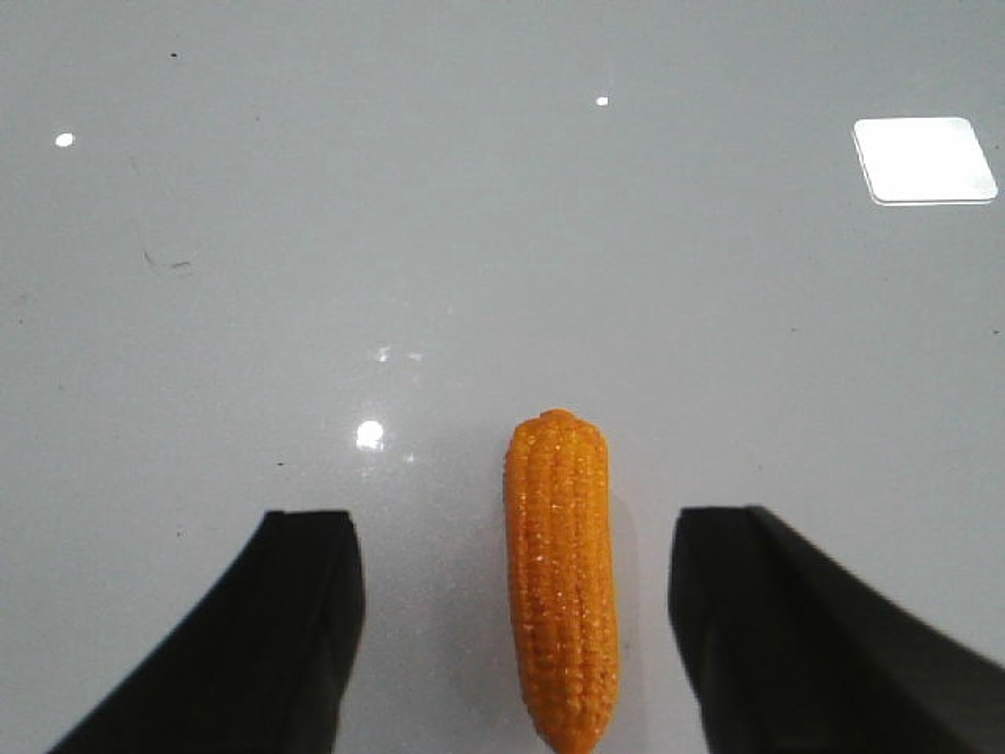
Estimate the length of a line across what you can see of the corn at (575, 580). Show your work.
True span ≈ 4.1 cm
Opposite edges: (509, 585), (614, 578)
Span in pixels = √((614 − 509)² + (585 − 578)²) = 105 px
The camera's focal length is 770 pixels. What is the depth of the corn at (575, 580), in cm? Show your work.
Distance from the camera = focal length × true span / span in pixels = 770 × 4.1 / 105 = 30.1 cm
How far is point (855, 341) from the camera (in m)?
0.401
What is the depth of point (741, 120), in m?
0.509
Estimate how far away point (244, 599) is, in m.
0.090
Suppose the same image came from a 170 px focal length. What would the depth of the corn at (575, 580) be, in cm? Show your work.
Distance from the camera = focal length × true span / span in pixels = 170 × 4.1 / 105 = 6.6 cm
